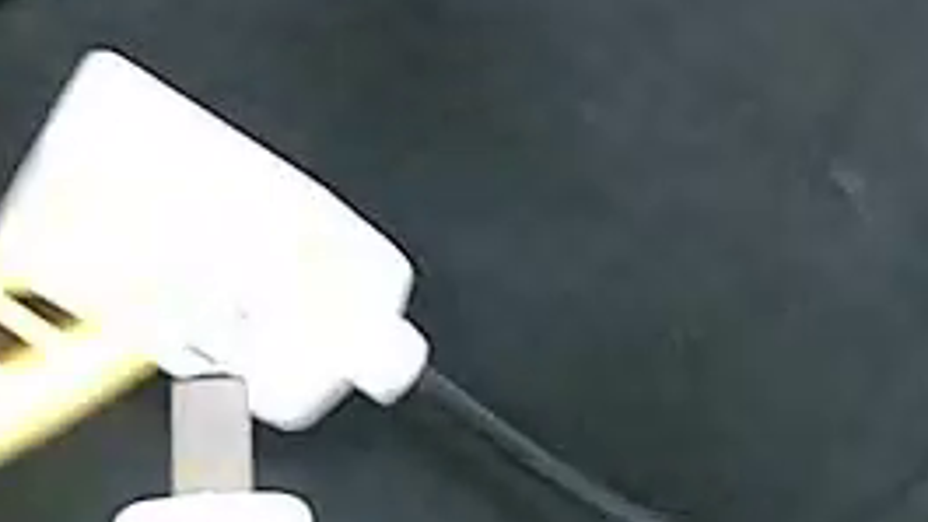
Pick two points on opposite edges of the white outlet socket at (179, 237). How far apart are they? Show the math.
Real size ~ 5.9 cm
Edges: (34, 144), (411, 386)
Size in pixels = sqrt((411 - 34)**2 + (386 - 144)**2) = 448 px
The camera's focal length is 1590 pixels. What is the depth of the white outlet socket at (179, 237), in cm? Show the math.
Depth = focal length * real size / size in pixels = 1590 * 5.9 / 448 = 20.9 cm
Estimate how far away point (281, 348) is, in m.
0.210
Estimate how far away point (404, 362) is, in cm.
21.3
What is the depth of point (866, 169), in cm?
23.2
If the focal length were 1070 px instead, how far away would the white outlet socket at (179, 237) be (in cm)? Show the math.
Depth = focal length * real size / size in pixels = 1070 * 5.9 / 448 = 14.1 cm
